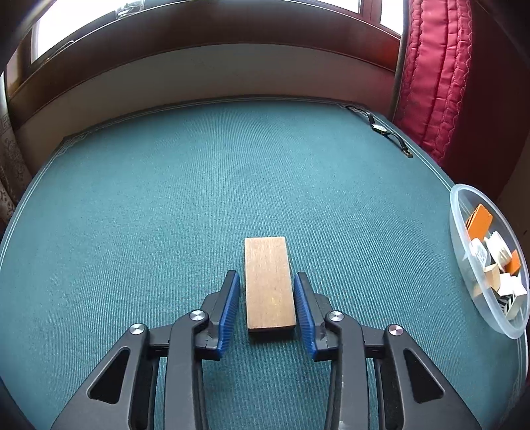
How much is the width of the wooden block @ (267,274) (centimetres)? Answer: 2.6
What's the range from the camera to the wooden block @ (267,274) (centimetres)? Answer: 11.7
